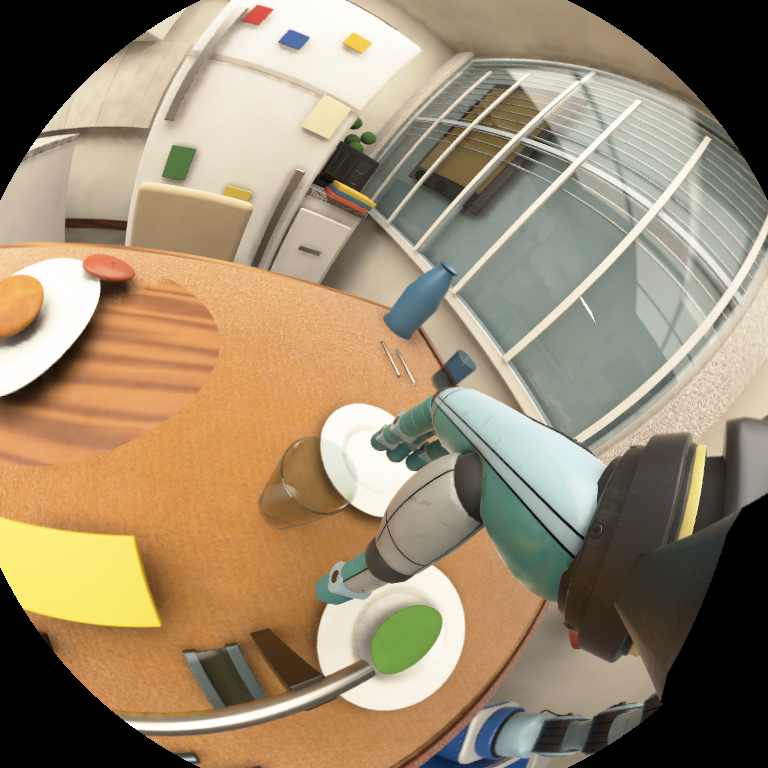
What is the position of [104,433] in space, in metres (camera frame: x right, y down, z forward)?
(-0.328, 0.058, 0.167)

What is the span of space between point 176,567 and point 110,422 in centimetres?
18.5

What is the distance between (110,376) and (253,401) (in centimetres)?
22.5

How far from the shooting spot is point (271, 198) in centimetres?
88.5

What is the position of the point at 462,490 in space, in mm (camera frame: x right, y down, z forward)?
(26, 36, 78)

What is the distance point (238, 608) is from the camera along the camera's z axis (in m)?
0.162

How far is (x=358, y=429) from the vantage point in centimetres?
41.8

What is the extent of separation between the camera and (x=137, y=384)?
0.228 metres

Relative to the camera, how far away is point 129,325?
9.89 inches

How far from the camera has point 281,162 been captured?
75.6cm

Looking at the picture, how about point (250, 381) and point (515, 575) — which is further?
point (250, 381)

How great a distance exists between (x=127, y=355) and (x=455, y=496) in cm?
42.4

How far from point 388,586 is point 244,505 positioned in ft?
0.684

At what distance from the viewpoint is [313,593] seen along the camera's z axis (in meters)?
0.220

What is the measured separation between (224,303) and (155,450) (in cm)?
30.8

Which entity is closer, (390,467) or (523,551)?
(523,551)

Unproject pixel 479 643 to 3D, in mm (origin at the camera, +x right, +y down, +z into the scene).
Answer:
(165, 447, 256)

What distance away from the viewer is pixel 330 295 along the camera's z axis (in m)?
0.653

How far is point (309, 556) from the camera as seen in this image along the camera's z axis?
251mm

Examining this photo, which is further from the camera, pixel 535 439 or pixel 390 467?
pixel 390 467

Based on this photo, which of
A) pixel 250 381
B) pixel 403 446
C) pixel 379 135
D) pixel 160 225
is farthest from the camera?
pixel 379 135

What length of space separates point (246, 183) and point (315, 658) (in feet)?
4.714

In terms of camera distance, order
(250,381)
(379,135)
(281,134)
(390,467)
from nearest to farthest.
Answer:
(250,381) < (390,467) < (281,134) < (379,135)
